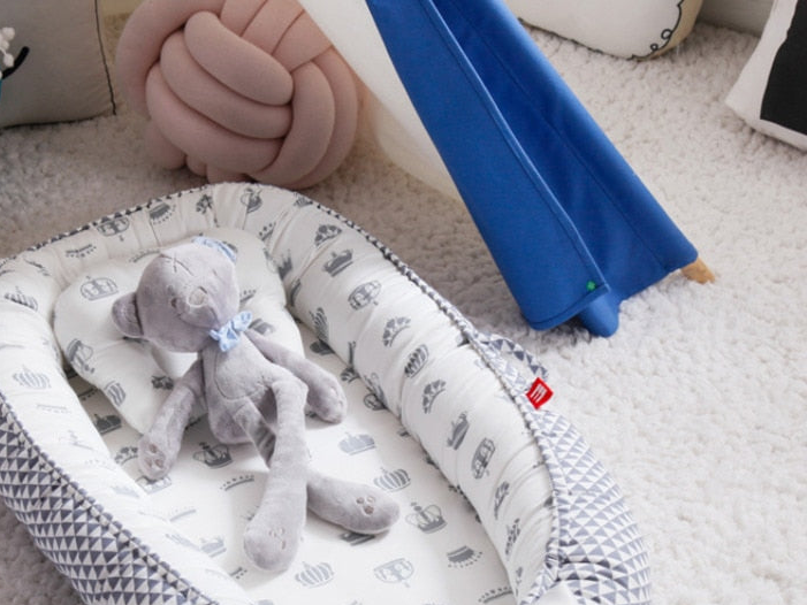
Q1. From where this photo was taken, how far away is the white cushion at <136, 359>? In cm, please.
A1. 210.5 cm

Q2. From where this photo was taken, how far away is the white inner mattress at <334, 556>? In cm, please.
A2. 195.1 cm

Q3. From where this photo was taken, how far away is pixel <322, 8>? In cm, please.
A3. 224.1 cm

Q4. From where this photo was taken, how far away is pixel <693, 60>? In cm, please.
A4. 279.2 cm

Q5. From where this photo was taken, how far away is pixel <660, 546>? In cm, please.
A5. 202.3 cm

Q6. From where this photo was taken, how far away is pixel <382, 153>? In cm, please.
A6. 258.3 cm

